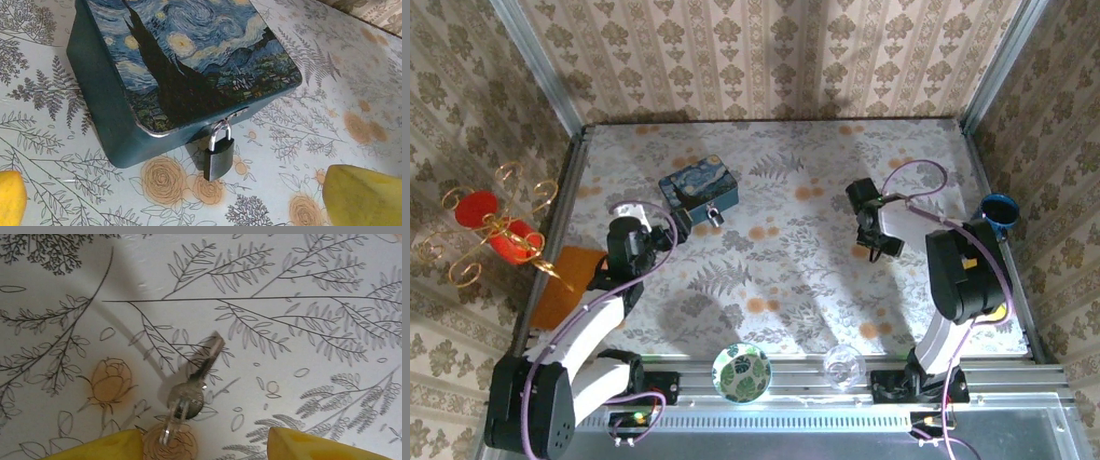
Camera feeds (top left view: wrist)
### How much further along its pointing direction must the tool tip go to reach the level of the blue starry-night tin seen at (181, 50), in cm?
14.0cm

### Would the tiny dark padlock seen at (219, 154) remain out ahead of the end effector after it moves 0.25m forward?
No

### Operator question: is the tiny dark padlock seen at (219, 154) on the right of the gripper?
Yes

